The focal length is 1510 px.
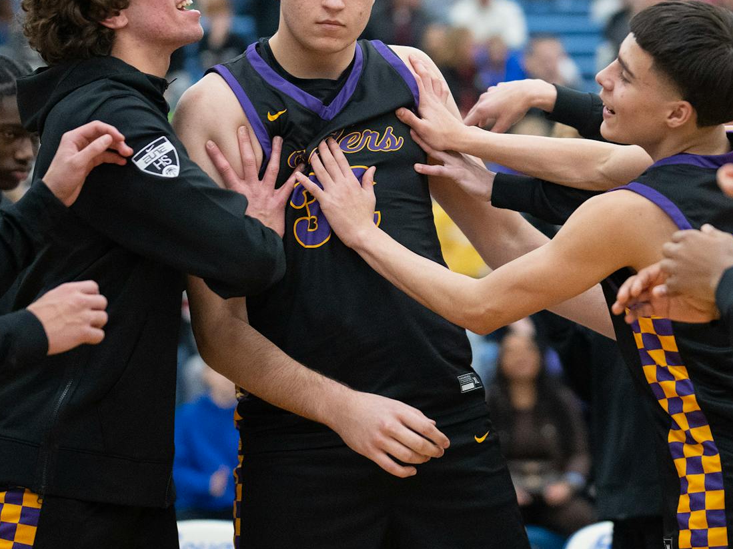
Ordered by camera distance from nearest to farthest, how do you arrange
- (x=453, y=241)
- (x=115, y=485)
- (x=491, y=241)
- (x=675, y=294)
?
(x=675, y=294) < (x=115, y=485) < (x=491, y=241) < (x=453, y=241)

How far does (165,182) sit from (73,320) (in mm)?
581

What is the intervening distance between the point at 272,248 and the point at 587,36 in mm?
16909

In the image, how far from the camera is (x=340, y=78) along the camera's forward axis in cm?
422

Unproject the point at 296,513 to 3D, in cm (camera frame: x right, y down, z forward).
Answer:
(-18, 63, 395)

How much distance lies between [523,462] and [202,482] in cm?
196

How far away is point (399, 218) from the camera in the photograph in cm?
415

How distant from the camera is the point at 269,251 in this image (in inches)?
145

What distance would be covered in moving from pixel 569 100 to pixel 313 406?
4.38 ft

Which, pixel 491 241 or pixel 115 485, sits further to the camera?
pixel 491 241

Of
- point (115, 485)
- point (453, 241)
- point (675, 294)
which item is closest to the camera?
point (675, 294)

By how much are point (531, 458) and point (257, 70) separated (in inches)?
217

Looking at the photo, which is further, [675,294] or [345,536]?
[345,536]

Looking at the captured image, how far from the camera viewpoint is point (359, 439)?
381 cm

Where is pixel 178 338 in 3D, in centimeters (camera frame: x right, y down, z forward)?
(-51, 17, 407)

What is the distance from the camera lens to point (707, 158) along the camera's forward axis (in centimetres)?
376

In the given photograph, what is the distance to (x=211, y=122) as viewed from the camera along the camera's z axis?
411 centimetres

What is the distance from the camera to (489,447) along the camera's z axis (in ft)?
13.4

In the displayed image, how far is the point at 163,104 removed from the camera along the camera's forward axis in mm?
3950

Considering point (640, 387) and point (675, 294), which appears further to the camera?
point (640, 387)

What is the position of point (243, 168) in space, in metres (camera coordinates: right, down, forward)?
(-0.33, -0.28, 4.03)

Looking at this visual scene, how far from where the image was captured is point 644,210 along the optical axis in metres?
3.57

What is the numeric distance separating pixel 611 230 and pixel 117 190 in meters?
1.20
